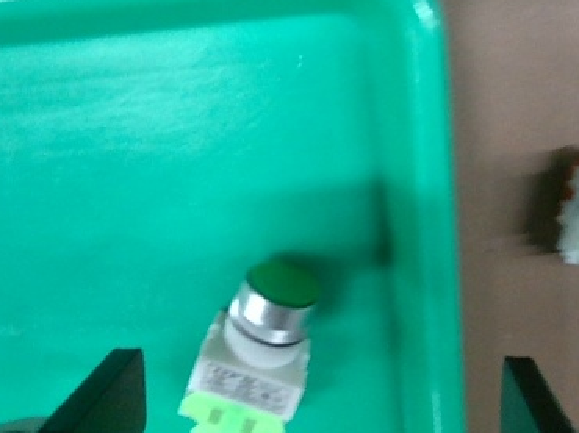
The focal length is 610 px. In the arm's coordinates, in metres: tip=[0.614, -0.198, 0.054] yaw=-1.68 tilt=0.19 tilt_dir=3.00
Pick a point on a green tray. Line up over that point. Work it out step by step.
Green tray: at (91, 143)
Going straight down, the gripper lands at: (334, 286)
Error right in the image ≈ -0.081 m
Error up in the image ≈ 0.056 m
Image right, in the arm's axes = (cos(yaw), sin(yaw)) = (cos(-1.68), sin(-1.68)) = (-0.109, -0.994)
Image up, in the arm's axes = (-sin(yaw), cos(yaw)) = (0.994, -0.109)
Move = error right * image right + error up * image up = -0.081 * (-0.109, -0.994) + 0.056 * (0.994, -0.109) = (0.064, 0.074) m
New position = tip + move = (0.614, -0.198) + (0.064, 0.074) = (0.678, -0.124) m
Distance to move = sqrt(0.064^2 + 0.074^2) = 0.098 m
Lined up before moving (within 0.02 m)? 0.098 >= 0.02, so no
